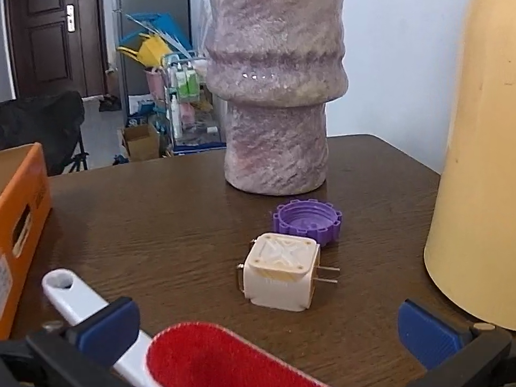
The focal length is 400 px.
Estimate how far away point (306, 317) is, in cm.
24.7
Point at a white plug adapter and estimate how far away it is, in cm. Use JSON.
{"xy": [280, 273], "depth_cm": 24.0}
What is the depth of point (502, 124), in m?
0.191
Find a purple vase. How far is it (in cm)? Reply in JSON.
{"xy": [278, 67], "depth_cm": 32.2}
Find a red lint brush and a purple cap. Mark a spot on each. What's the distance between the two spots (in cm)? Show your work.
Red lint brush: at (227, 367), depth ~ 17.8 cm
Purple cap: at (308, 220), depth ~ 32.3 cm
Gap across the image ~ 8.3 cm
Depth gap = 32.3 - 17.8 = 14.5 cm
Distance = sqrt(gap across the image**2 + depth gap**2) = sqrt(8.3**2 + 14.5**2) = 16.7 cm
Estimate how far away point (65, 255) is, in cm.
30.5
